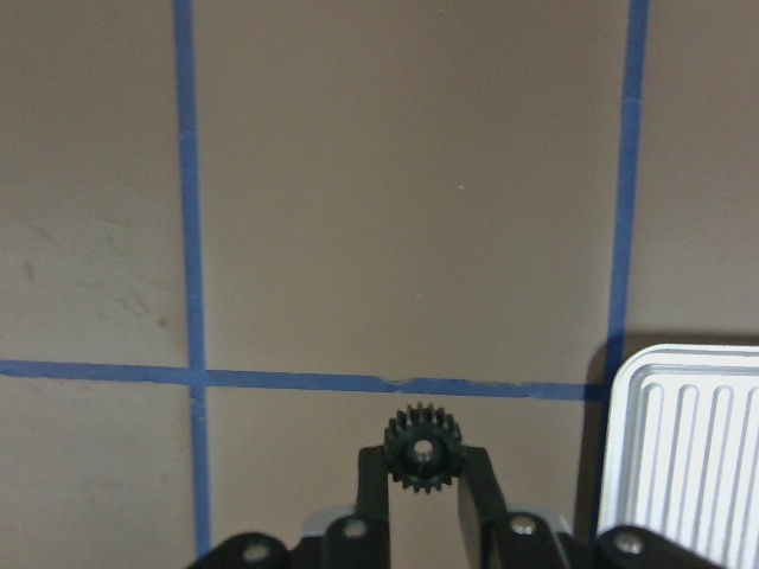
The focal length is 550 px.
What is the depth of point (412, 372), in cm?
32.0
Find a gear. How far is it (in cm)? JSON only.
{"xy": [425, 453], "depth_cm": 16.4}
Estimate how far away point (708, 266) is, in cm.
30.6
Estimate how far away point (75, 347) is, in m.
0.32
